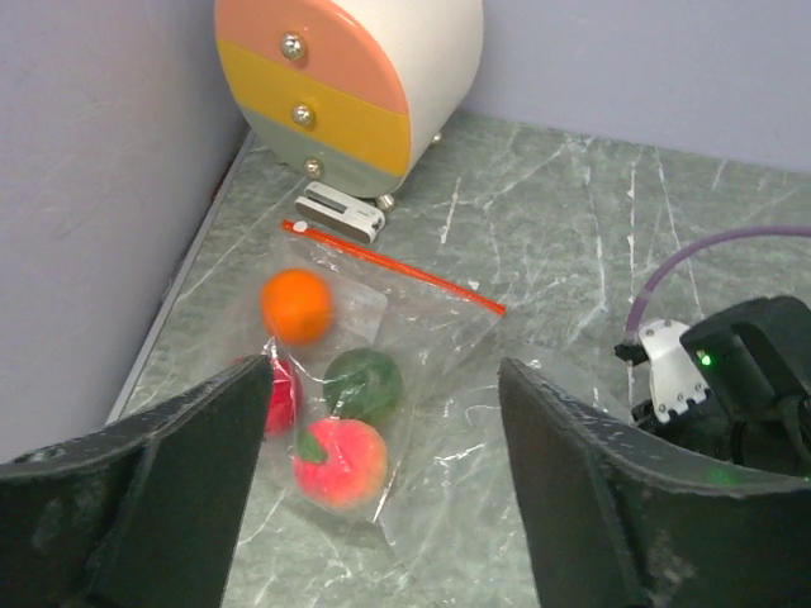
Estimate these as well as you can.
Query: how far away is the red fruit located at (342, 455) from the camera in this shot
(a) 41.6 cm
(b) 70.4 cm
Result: a
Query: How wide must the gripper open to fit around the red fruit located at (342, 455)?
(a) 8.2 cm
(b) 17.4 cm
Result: a
